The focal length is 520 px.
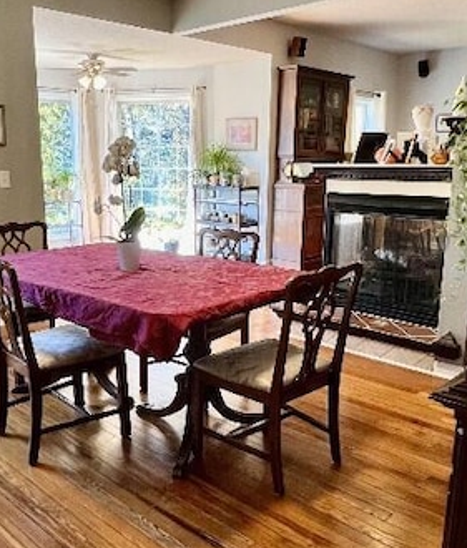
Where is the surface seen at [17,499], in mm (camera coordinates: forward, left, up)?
(2004, 812, -819)

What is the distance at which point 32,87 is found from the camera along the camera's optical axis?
371cm

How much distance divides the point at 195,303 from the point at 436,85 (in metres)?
6.23

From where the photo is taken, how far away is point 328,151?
19.3ft

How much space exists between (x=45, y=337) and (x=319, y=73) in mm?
4419

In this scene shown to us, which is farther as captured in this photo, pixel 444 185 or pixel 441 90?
pixel 441 90

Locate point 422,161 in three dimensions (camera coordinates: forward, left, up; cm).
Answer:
(371, -133, 82)

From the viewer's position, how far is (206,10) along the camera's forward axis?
416cm

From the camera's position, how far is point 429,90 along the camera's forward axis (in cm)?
694

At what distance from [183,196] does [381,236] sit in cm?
316

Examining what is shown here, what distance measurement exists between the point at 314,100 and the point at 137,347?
14.7ft

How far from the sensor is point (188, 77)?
6.09 meters

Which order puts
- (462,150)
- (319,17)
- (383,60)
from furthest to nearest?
(383,60) → (319,17) → (462,150)

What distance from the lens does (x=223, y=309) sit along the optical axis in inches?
77.4

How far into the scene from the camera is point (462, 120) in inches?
109

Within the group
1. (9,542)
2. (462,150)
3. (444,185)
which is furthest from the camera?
(444,185)

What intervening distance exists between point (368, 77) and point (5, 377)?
588 centimetres

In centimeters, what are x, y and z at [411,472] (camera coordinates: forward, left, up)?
(226, -71, -78)

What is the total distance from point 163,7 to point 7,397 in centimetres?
352

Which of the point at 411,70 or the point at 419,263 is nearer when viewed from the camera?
the point at 419,263

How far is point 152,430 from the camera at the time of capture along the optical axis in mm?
2544

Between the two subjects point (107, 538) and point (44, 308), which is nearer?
point (107, 538)

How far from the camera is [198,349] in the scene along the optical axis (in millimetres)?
2328
